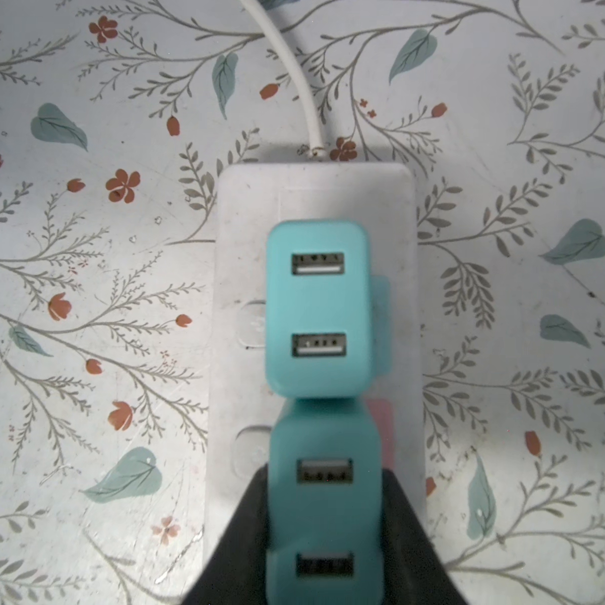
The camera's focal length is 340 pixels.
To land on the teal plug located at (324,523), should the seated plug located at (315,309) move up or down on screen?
down
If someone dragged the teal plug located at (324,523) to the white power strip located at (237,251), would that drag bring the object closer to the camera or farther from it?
farther
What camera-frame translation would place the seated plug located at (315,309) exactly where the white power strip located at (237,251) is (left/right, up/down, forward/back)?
31 mm left; 19 mm up; 50 mm forward
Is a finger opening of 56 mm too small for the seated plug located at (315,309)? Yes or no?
no
